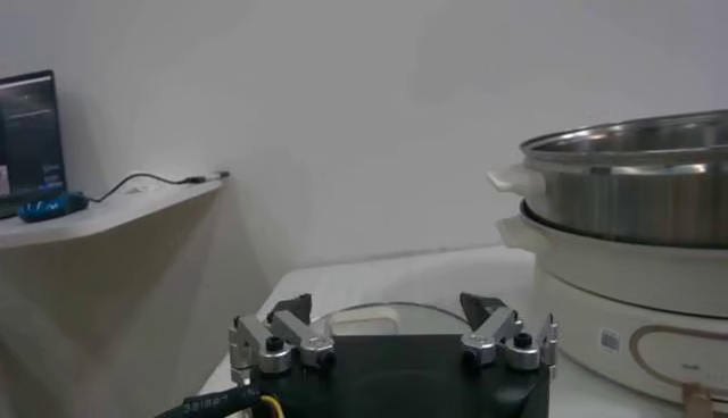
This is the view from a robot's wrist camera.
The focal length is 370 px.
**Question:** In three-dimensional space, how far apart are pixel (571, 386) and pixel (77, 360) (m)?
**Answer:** 1.058 meters

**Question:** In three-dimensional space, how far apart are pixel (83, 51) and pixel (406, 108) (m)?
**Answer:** 0.629 meters

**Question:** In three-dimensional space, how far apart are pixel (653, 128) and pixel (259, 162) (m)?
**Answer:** 0.631 meters

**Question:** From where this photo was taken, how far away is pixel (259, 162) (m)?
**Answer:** 0.734 meters

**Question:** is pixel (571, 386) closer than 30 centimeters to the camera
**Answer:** no

